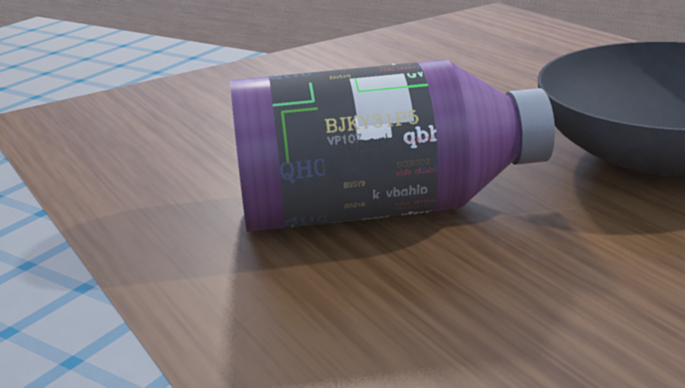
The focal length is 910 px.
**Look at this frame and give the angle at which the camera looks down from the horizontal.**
~26°.

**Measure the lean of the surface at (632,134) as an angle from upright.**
~6°.

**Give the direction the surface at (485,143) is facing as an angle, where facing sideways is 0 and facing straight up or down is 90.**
~10°.

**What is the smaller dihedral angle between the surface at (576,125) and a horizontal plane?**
~75°.

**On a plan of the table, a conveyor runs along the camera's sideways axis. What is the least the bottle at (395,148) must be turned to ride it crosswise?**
~84°.

